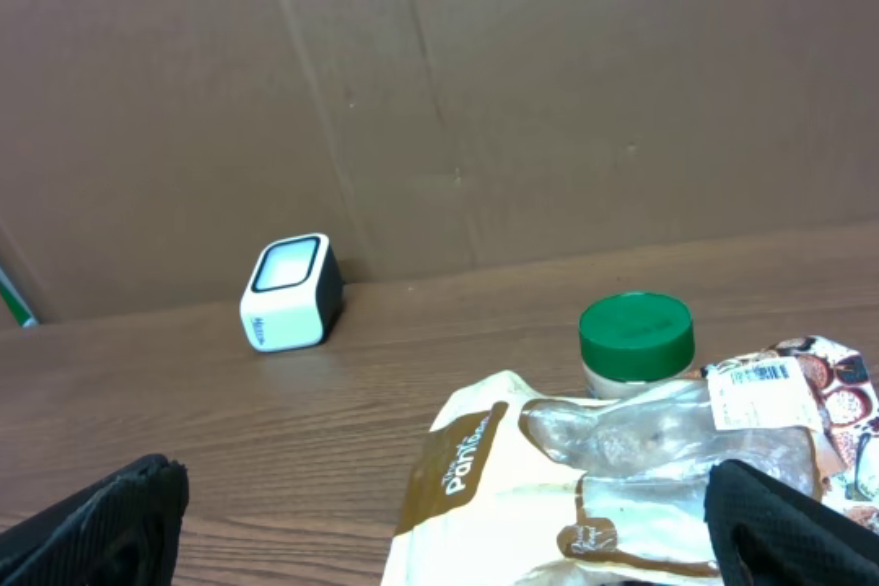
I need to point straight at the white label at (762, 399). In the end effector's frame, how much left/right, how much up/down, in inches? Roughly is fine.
Right by 5 in / down by 3 in.

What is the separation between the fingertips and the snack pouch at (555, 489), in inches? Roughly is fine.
6 in.

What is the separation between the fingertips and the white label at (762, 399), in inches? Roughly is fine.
8 in.

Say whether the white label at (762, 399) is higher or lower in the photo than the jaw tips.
Higher.

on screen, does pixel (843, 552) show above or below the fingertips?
Below.

